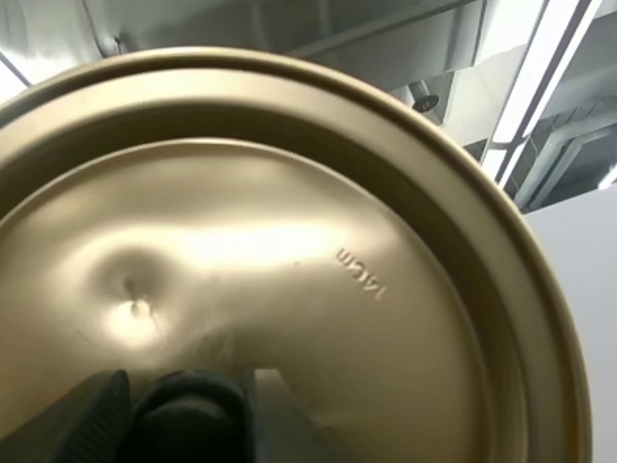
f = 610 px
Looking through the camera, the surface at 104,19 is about 203.0 centimetres away.
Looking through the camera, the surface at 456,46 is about 253.0 centimetres away.
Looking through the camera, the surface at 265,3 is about 206.9 centimetres away.
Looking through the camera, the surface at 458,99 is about 334.8 centimetres away.
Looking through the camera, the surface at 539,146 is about 487.7 centimetres away.
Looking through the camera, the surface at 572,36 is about 245.9 centimetres away.
